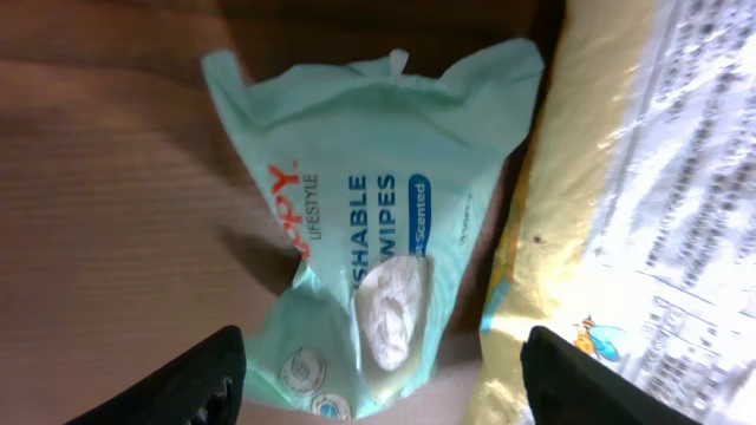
- How much more forward travel do the fingers need to be level with the package located at <373, 145>? I need it in m.
- The package located at <373, 145> is 0.005 metres ahead.
- quick one: wrist camera frame, up or down for the fingers to point at the package located at <373, 145>
- The gripper should go up.
